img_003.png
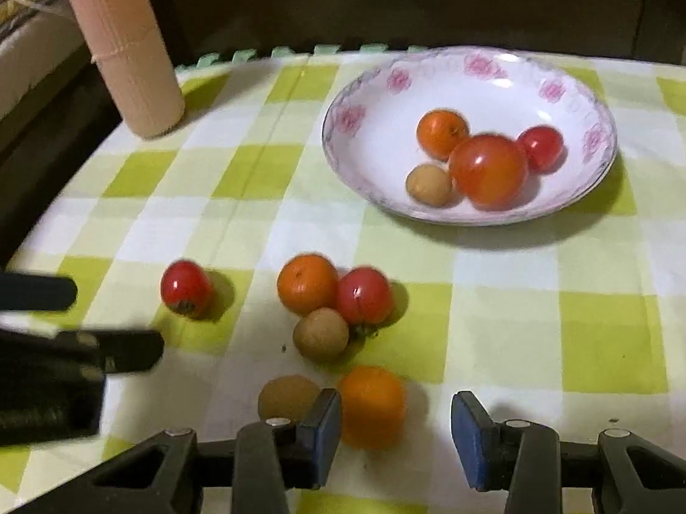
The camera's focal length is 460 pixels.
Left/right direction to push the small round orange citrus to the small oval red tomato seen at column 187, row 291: left.
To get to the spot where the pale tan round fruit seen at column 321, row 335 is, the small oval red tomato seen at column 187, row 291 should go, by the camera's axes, 0.07m right, 0.02m down and 0.02m back.
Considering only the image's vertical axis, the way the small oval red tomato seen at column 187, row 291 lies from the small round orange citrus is up.
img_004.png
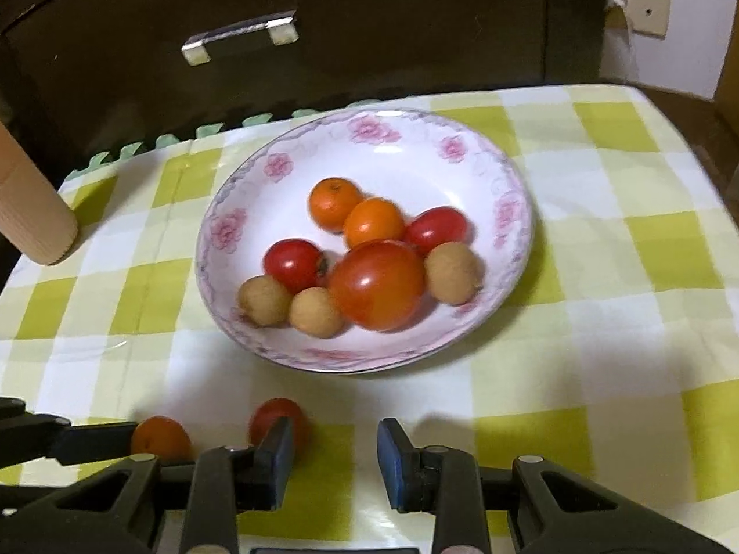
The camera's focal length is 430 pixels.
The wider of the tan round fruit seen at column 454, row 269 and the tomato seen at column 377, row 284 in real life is the tomato.
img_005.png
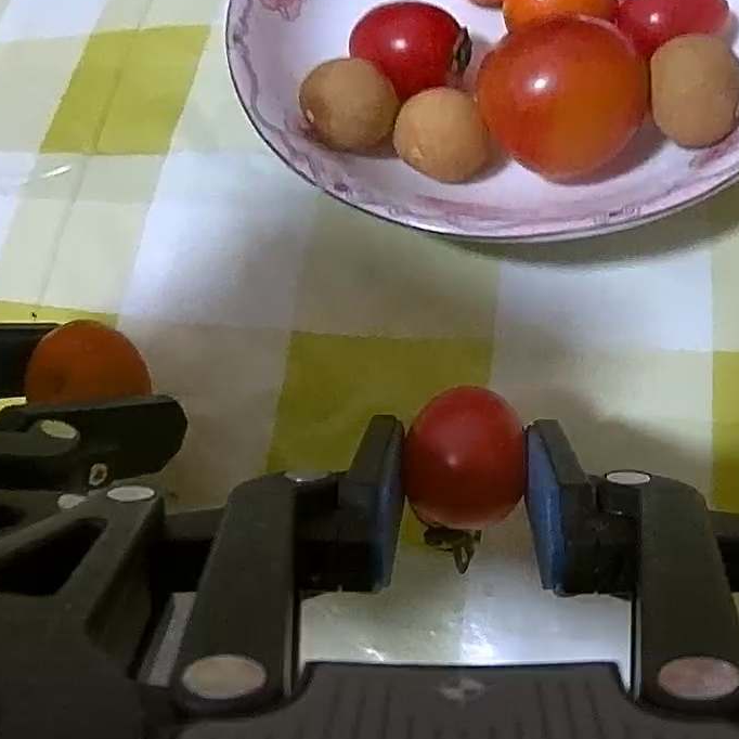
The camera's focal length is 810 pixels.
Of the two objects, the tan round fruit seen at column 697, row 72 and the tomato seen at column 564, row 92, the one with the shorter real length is the tan round fruit.
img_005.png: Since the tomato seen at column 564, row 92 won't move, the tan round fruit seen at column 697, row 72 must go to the left in the image to meet it.
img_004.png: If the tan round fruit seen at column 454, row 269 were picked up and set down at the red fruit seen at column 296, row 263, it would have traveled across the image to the left.
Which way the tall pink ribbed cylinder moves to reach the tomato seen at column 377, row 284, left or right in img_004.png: right.
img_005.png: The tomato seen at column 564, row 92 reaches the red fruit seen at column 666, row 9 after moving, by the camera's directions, 0.03m right, 0.03m up and 0.02m forward.
